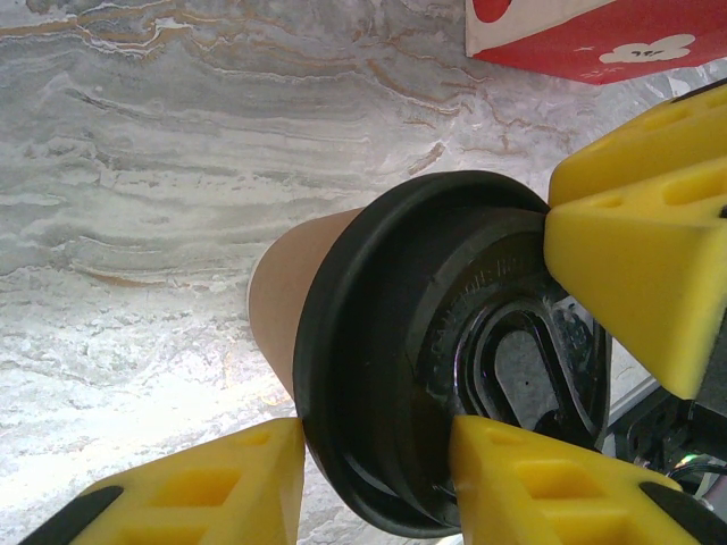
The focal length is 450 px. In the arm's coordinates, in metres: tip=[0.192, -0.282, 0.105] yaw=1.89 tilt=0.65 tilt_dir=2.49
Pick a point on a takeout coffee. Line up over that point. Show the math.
Takeout coffee: at (420, 341)
Spot straight below the gripper: (375, 440)
Offset right in the image: about 0.003 m
Offset up in the image: about 0.023 m
Image right, in the arm's axes = (cos(yaw), sin(yaw)) = (cos(1.89), sin(1.89)) = (-0.314, 0.949)
Image up, in the arm's axes = (-sin(yaw), cos(yaw)) = (-0.949, -0.314)
Move = offset right * image right + offset up * image up = 0.003 * (-0.314, 0.949) + 0.023 * (-0.949, -0.314) = (-0.023, -0.004) m
Goal = tip + move = (0.192, -0.282) + (-0.023, -0.004) = (0.169, -0.286) m
Length of the move = sqrt((-0.023)^2 + (-0.004)^2) = 0.023 m
Lined up before moving (within 0.02 m)? 0.023 >= 0.02, so no
